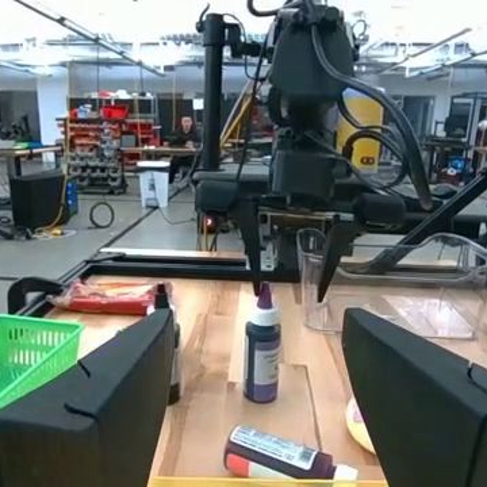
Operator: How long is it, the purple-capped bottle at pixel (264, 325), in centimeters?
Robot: about 11.3 centimeters
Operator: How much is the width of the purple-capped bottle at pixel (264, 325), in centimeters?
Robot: about 3.2 centimeters
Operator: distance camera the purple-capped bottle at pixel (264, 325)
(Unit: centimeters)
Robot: about 41.1 centimeters
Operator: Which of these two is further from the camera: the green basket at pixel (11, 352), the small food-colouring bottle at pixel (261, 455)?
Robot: the green basket
